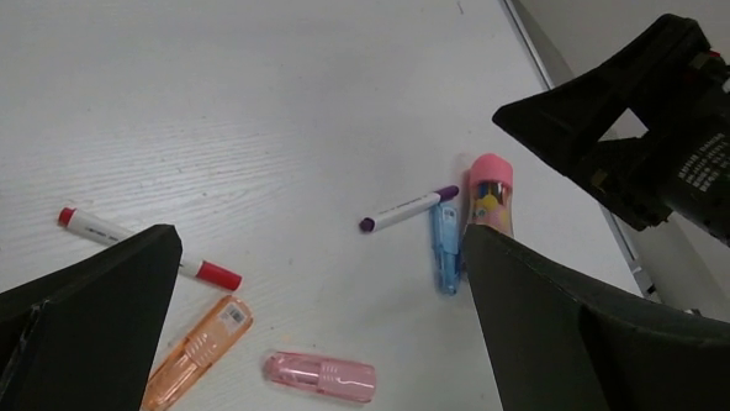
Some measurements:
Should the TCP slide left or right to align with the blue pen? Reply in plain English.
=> To reach the blue pen, the hand has to go right.
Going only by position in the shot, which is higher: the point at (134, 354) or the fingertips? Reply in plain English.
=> The fingertips are higher in the shot.
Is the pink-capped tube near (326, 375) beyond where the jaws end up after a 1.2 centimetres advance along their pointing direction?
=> Yep.
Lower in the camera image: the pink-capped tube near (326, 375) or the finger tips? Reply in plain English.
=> The pink-capped tube near (326, 375) is lower in the camera image.
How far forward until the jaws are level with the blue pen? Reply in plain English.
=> Along the gripper's pointing direction, the blue pen lies ahead of the fingertips by 18.1 centimetres.
